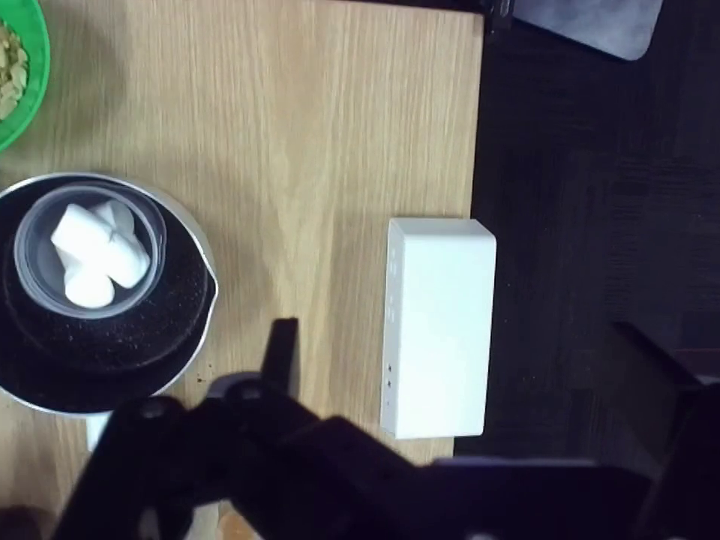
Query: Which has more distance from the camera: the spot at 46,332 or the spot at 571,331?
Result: The spot at 571,331, it's more distant.
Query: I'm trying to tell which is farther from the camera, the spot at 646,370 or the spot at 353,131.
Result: The farther one is the spot at 353,131.
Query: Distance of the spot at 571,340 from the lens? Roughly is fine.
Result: 148 cm.
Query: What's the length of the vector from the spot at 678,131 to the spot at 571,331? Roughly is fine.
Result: My estimate is 59 cm.
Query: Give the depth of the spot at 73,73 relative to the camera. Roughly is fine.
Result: It's about 40 cm away.
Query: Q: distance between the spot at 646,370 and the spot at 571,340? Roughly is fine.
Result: roughly 145 cm
